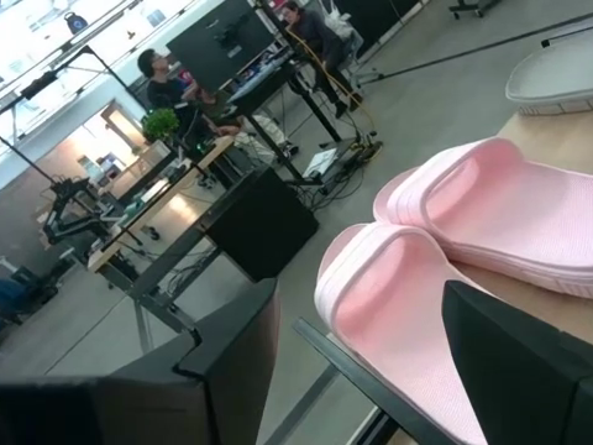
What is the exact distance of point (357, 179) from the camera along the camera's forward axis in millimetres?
2934

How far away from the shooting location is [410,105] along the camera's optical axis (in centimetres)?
323.6

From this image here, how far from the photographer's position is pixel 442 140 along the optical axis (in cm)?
253.9

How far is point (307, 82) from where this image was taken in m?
2.991

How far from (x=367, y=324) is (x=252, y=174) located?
2392 millimetres

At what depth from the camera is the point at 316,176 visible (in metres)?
3.098

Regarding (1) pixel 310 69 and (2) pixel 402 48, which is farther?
(2) pixel 402 48

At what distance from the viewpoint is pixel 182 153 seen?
290.4 cm

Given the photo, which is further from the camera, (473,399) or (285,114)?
(285,114)

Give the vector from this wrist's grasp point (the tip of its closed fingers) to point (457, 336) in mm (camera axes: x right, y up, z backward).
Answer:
(20, -7, 15)

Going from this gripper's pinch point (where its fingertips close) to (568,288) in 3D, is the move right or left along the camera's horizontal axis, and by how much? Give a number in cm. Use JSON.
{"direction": "right", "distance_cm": 13.6}

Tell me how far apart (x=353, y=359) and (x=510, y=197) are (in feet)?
0.539

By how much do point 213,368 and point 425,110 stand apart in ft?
10.628

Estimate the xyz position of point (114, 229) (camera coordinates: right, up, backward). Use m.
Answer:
(-1.219, -0.046, -2.778)

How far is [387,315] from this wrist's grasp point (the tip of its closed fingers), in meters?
0.171

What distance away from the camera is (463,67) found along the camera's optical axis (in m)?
3.109

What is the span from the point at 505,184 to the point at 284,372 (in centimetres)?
184.8

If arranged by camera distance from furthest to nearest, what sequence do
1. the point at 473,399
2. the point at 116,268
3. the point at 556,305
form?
the point at 116,268
the point at 556,305
the point at 473,399

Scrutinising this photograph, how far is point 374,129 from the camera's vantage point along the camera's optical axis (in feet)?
11.058

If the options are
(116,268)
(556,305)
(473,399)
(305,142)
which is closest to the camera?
(473,399)

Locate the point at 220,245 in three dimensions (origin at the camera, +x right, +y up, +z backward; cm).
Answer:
(-46.2, -14.1, -250.5)

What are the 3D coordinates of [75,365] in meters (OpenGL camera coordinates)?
(-1.977, -1.285, -3.717)

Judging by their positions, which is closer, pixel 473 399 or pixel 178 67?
pixel 473 399

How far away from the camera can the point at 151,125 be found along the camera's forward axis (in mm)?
2744

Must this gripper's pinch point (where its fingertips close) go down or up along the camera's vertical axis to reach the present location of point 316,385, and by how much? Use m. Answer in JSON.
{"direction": "down", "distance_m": 0.705}

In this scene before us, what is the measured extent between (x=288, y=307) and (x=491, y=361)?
231.0cm
